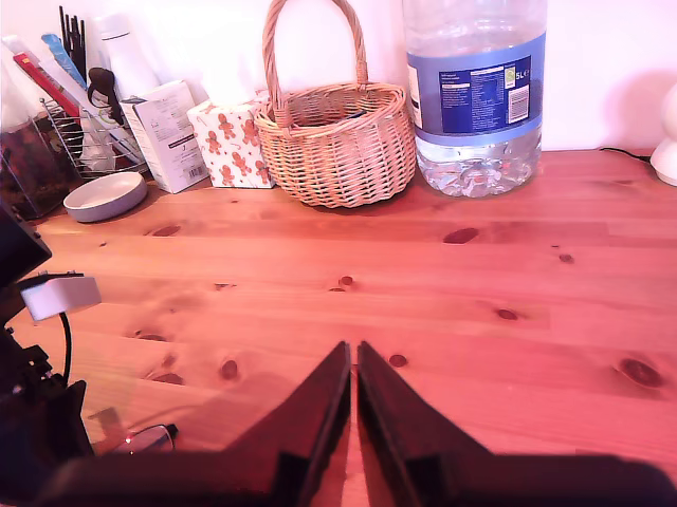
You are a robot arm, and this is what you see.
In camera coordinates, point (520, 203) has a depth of 0.575 m.
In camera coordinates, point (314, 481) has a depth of 0.079 m.
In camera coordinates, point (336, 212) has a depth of 0.641 m.
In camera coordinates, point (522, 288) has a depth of 0.449 m.
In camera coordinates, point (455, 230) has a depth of 0.552 m.
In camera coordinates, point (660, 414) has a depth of 0.322 m.
